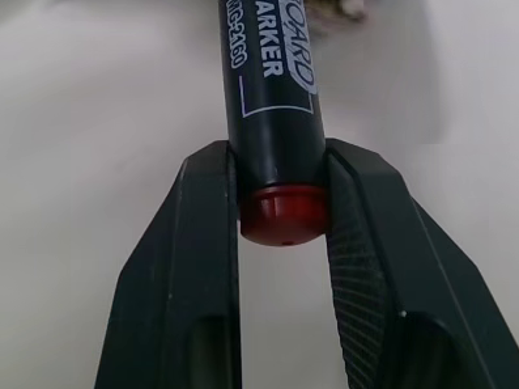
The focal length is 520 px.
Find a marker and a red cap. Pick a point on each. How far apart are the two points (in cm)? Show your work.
Marker: pixel (277, 136), depth ≈ 9.1 cm
Red cap: pixel (280, 215), depth ≈ 8.5 cm
Offset across the image ≈ 1.3 cm
Depth offset = 9.1 − 8.5 = 0.6 cm
Straight-line distance = √(offset across the image² + depth offset²) = √(1.3² + 0.6²) = 1.4 cm
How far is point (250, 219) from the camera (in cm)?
8.8
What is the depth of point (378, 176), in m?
0.078
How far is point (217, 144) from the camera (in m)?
0.096
